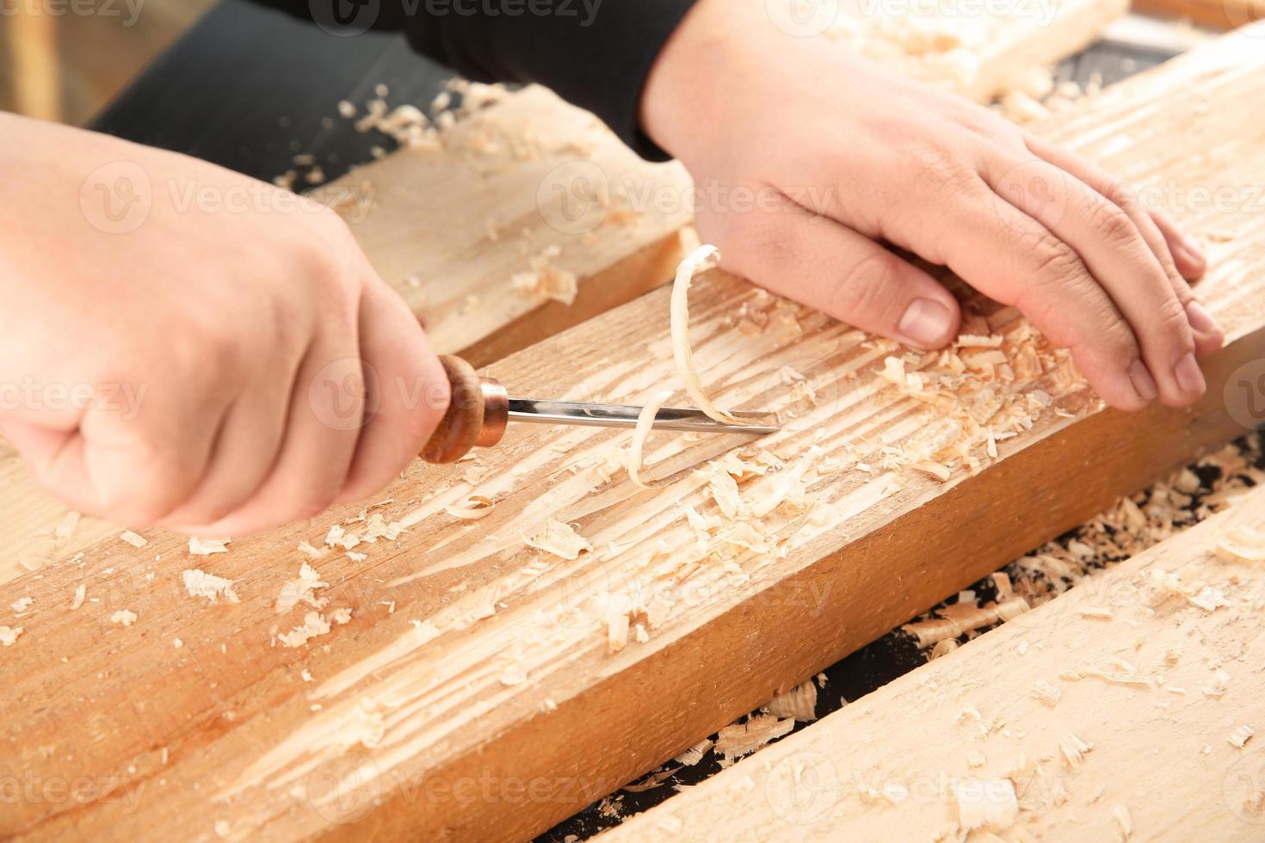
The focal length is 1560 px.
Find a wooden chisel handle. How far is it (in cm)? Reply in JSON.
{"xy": [468, 414], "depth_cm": 46.0}
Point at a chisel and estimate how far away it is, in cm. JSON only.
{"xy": [497, 409], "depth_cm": 47.3}
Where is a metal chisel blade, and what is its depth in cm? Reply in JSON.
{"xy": [629, 416], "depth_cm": 52.5}
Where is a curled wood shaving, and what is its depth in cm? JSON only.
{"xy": [683, 334], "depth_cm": 53.2}
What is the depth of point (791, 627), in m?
0.522
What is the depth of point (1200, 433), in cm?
61.5
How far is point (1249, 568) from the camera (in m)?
0.528
